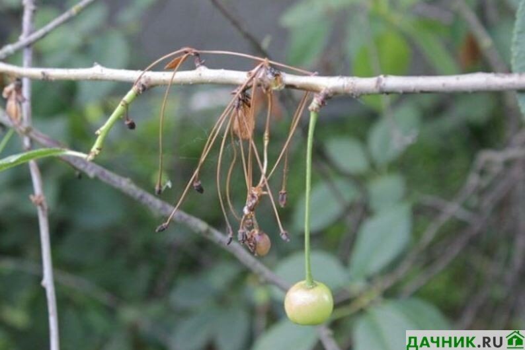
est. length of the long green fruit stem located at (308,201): 5 cm
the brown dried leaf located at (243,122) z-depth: 32 cm
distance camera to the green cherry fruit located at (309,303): 31 cm
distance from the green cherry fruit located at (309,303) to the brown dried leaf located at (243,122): 5 cm
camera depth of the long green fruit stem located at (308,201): 31 cm
